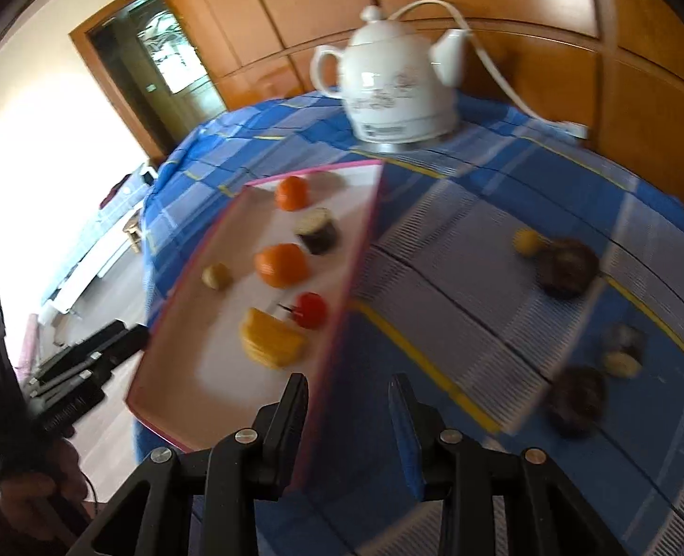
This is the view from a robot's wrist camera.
Between the spot at <548, 130> and the spot at <584, 294>, the more distant from the lens is the spot at <548, 130>.
The distance from the camera to the spot at <480, 267> is 19.9 centimetres.
The Euclidean distance from the spot at <354, 56> to the spot at <119, 240> measures 233.4 centimetres.
